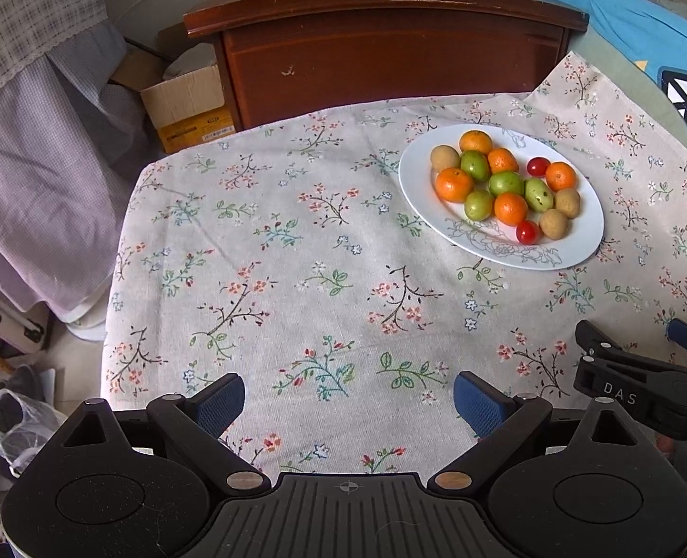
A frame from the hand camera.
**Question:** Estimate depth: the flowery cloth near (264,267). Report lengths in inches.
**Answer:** 10.8 in.

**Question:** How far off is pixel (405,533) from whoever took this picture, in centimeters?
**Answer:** 4.5 cm.

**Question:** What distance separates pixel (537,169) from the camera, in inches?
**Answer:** 12.1 in.

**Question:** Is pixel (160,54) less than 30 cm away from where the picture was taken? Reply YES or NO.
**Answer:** NO.

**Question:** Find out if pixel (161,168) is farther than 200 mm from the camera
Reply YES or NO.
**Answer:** YES.

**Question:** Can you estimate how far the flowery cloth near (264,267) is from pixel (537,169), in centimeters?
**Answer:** 27.7 cm.

